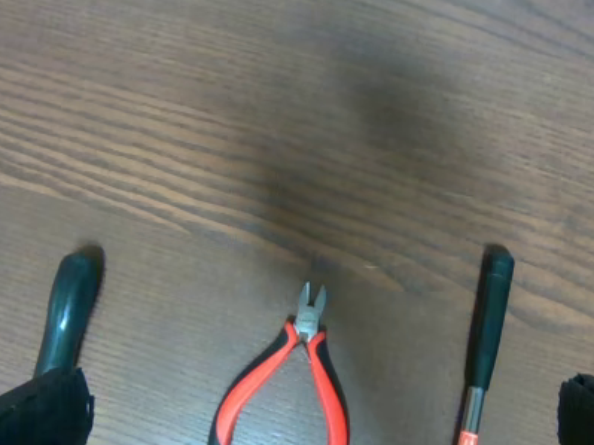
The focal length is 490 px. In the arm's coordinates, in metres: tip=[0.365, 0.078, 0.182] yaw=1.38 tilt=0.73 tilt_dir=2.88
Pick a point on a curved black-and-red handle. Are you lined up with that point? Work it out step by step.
Curved black-and-red handle: at (258, 372)
Spot straight below the gripper: (303, 374)
Gap right in the picture ≈ -0.025 m
Gap up in the picture ≈ 0.001 m
Picture right, in the arm's axes = (cos(yaw), sin(yaw)) = (cos(1.38), sin(1.38)) = (0.190, 0.982)
Picture up, in the arm's axes = (-sin(yaw), cos(yaw)) = (-0.982, 0.190)
Move = gap right * picture right + gap up * picture up = -0.025 * (0.190, 0.982) + 0.001 * (-0.982, 0.190) = (-0.006, -0.024) m
Target = tip + move = (0.365, 0.078) + (-0.006, -0.024) = (0.359, 0.054) m
Distance to move = sqrt((-0.006)^2 + (-0.024)^2) = 0.025 m
Lined up (within 0.02 m)? 0.025 >= 0.02, so no
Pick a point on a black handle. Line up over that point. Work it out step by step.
Black handle: at (76, 285)
Spot straight below the gripper: (303, 374)
Gap right in the picture ≈ -0.127 m
Gap up in the picture ≈ 0.047 m
Picture right, in the arm's axes = (cos(yaw), sin(yaw)) = (cos(1.38), sin(1.38)) = (0.190, 0.982)
Picture up, in the arm's axes = (-sin(yaw), cos(yaw)) = (-0.982, 0.190)
Move = gap right * picture right + gap up * picture up = -0.127 * (0.190, 0.982) + 0.047 * (-0.982, 0.190) = (-0.070, -0.116) m
Target = tip + move = (0.365, 0.078) + (-0.070, -0.116) = (0.295, -0.038) m
Distance to move = sqrt((-0.070)^2 + (-0.116)^2) = 0.135 m
Already lined up (within 0.02 m)? 0.135 >= 0.02, so no
